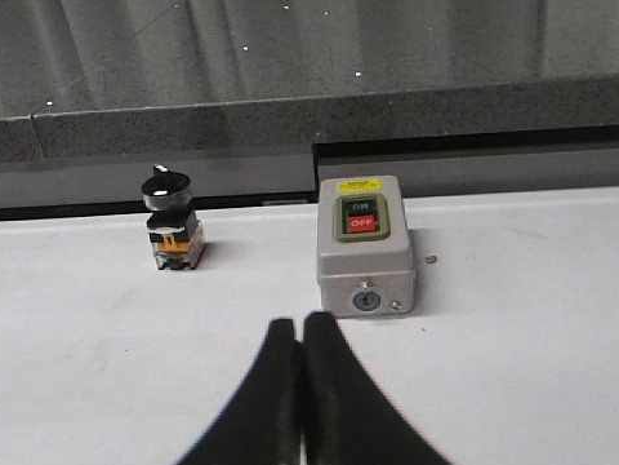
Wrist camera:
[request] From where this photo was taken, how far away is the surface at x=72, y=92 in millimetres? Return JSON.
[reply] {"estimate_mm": 553}
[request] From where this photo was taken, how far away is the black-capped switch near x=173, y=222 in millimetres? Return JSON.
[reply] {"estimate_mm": 442}
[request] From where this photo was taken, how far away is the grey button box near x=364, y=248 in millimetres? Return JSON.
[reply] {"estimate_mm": 375}
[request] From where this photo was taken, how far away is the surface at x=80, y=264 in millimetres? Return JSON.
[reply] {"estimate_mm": 489}
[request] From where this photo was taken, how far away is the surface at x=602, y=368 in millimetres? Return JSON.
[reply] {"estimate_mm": 338}
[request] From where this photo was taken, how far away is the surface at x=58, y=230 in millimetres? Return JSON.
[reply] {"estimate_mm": 542}
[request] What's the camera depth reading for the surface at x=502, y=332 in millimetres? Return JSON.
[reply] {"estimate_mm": 370}
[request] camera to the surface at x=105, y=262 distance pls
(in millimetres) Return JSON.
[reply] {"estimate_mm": 487}
